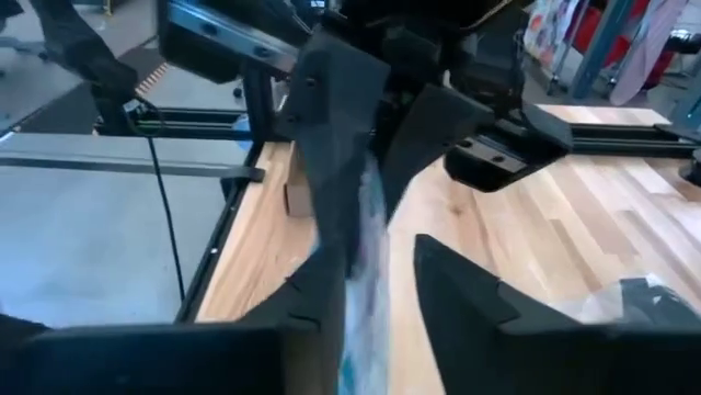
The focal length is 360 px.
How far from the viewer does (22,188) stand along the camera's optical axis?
162.0cm

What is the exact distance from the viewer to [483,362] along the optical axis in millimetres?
64

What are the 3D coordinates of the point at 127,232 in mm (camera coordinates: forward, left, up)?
(1428, 899, -144)

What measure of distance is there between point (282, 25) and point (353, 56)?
42 mm

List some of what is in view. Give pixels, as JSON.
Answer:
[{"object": "film", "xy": [362, 273]}]

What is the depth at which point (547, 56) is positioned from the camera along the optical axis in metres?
2.685

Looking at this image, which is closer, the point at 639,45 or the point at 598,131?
the point at 598,131

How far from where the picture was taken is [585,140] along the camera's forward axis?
1.956ft

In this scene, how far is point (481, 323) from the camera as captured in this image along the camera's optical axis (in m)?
0.064

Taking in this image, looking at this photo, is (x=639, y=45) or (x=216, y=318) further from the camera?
(x=639, y=45)

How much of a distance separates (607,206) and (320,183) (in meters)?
0.507

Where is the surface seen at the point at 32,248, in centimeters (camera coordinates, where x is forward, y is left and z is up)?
(134.9, 121.6, -19.9)

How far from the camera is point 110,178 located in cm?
169.3

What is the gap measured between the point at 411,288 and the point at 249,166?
0.304m

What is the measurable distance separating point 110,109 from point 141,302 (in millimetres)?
858

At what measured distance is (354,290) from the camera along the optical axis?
118 mm

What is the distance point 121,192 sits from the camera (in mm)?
1617

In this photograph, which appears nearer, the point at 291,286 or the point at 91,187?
the point at 291,286
